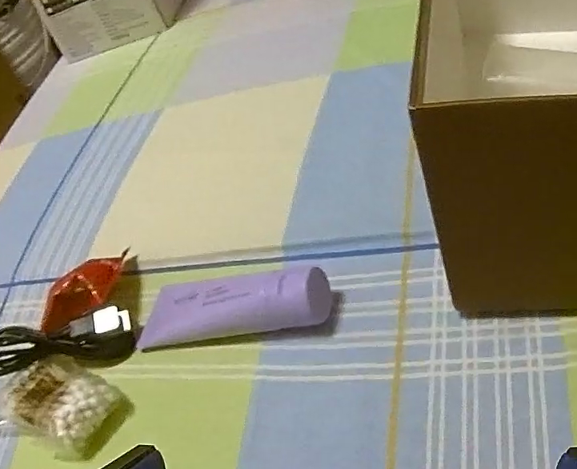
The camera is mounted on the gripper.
Seen from the camera, point (542, 21) lies at a depth of 38.3 cm.
The distance between the lens and point (240, 436) is 26.6 cm.
From where the picture was taken, point (241, 394) is about 28.2 cm away.
From the viewpoint of this photo, point (296, 69) is 46.2 cm away.
The estimated depth of point (198, 330) from the camera is 30.4 cm.
